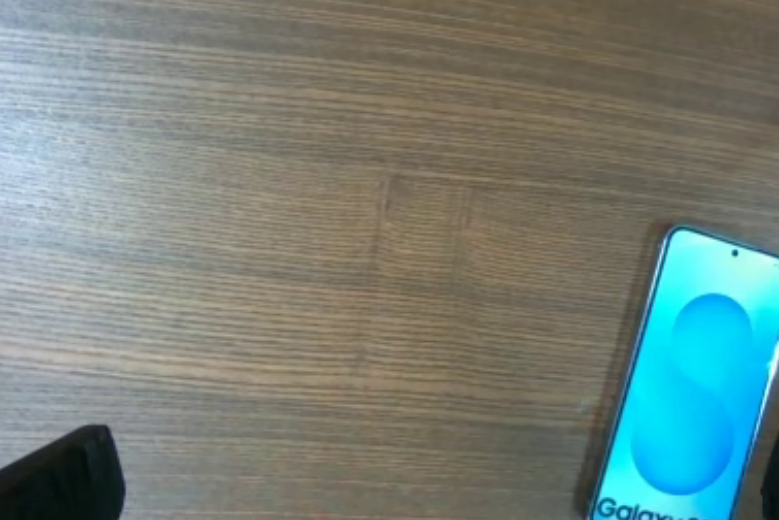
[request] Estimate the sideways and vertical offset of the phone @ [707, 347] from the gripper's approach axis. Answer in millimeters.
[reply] Move the gripper 120 millimeters right and 116 millimeters down.
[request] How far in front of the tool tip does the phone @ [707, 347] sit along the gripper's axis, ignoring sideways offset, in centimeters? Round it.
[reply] 18 centimeters more.
